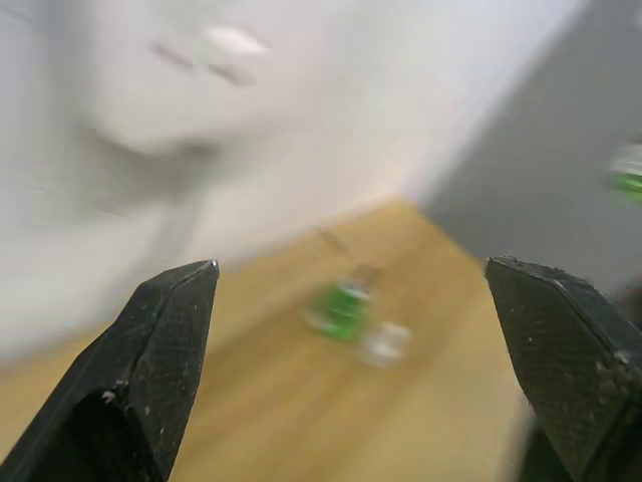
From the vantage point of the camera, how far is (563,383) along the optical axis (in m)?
0.07

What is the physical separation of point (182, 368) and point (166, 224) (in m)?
0.19

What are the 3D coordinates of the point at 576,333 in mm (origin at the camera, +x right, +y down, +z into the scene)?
(45, 17, 68)

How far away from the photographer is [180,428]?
73mm

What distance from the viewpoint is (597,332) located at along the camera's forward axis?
64 mm

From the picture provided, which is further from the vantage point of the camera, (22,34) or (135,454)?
(22,34)

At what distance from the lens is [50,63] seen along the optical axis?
0.13 m

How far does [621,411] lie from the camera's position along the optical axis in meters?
0.06

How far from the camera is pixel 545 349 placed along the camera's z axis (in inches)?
2.95

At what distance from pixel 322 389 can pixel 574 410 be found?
0.27 metres

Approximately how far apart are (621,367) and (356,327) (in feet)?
1.06

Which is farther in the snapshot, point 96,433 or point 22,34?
point 22,34

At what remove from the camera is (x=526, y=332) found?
0.08 m

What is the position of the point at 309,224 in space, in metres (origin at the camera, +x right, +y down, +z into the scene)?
(-0.009, -0.014, 0.462)

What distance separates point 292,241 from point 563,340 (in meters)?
0.37

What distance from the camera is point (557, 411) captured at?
0.07m

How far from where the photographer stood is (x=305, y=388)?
1.011ft

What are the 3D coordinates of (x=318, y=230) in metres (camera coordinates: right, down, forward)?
(0.001, -0.007, 0.474)

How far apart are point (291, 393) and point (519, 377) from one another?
0.24 meters

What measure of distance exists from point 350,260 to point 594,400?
392 mm
